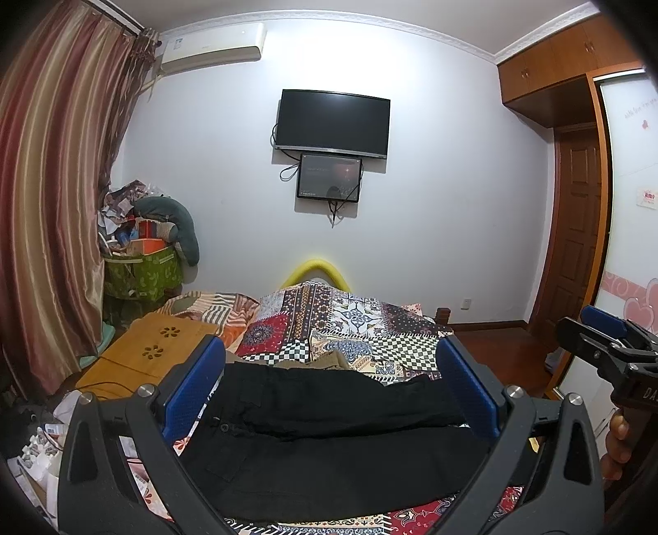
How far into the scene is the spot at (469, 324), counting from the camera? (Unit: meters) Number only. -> 1.97
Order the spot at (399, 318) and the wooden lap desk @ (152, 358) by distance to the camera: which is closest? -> wooden lap desk @ (152, 358)
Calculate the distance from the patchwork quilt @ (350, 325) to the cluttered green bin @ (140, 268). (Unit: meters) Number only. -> 1.29
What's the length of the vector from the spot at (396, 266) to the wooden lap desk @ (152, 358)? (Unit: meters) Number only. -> 1.60
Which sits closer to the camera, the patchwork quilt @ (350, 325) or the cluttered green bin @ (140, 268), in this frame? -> patchwork quilt
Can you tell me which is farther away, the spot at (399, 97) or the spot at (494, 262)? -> spot at (494, 262)
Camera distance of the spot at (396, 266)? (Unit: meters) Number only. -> 1.80
